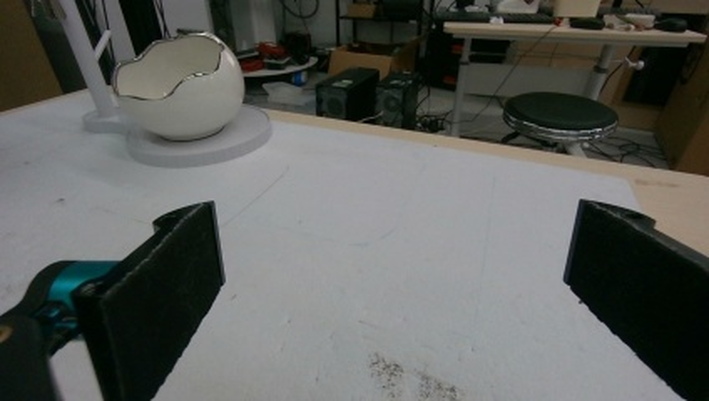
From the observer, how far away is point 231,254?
0.869 feet

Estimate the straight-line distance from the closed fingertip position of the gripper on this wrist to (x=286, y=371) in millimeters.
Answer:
122

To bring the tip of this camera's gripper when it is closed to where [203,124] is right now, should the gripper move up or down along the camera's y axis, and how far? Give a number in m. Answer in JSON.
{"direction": "up", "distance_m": 0.086}

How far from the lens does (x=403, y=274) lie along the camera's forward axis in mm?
249

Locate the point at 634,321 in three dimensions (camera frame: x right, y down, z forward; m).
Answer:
(0.058, 0.025, 0.074)

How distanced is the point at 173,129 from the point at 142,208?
0.102 meters

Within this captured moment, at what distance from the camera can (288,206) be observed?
1.048 feet

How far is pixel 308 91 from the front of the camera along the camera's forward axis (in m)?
2.801

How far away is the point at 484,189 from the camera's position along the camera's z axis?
0.343 metres

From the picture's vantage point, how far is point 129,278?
2.27 inches

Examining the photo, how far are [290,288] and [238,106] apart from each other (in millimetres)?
243

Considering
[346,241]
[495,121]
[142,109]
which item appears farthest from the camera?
[495,121]

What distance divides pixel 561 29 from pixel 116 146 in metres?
1.355

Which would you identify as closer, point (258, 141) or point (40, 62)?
point (258, 141)

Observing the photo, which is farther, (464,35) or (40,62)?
(40,62)

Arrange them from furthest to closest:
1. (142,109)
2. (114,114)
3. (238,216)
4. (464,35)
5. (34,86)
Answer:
(34,86)
(464,35)
(114,114)
(142,109)
(238,216)

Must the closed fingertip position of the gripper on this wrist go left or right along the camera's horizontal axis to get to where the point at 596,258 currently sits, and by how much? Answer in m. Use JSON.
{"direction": "right", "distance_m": 0.047}

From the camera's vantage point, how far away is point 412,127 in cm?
196.8

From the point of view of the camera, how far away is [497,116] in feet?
7.726

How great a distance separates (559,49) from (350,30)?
1.747 metres

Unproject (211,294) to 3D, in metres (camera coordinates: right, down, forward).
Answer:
(-0.033, 0.022, 0.083)

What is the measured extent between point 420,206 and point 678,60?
245.3 cm

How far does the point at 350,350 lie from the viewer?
0.200 metres

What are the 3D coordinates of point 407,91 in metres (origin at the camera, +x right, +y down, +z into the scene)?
(0.258, -0.529, 1.762)

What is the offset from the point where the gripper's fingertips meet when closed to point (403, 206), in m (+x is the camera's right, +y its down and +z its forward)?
(0.035, -0.001, 0.207)

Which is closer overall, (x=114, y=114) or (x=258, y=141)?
(x=258, y=141)

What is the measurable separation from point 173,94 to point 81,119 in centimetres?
25.0
